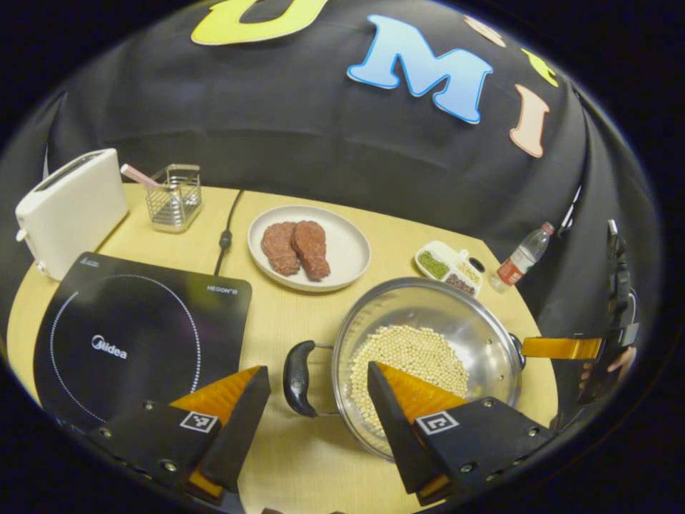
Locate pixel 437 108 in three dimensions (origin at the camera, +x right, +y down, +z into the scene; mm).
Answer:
(255, -427, 423)

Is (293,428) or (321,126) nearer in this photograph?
(293,428)

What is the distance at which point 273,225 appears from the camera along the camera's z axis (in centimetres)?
40.2

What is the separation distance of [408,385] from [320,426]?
0.156 meters

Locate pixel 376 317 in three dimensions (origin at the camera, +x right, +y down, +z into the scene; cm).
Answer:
(4.5, 8.7, 28.2)

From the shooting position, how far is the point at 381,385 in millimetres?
119

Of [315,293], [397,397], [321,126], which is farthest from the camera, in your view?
[321,126]

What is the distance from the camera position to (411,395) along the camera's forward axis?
10.4 centimetres

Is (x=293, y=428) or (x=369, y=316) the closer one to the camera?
(x=293, y=428)

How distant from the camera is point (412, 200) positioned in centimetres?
62.7

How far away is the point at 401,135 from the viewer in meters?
0.476

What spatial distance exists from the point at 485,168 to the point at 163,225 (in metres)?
0.859

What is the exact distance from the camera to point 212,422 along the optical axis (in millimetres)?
60

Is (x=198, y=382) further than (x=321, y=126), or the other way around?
(x=321, y=126)

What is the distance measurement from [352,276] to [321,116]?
0.405 m

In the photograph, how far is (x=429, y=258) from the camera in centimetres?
50.3

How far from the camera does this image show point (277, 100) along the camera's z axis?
373 millimetres

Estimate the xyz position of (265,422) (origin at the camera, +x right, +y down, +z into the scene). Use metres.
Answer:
(-0.077, 0.202, 0.171)

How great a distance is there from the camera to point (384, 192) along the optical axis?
59.6 cm

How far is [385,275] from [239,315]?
0.287m

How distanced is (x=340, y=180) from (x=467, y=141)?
1.308 feet

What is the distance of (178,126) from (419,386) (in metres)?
0.661

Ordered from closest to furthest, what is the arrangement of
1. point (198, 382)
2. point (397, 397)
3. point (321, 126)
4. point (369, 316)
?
point (397, 397) → point (198, 382) → point (369, 316) → point (321, 126)
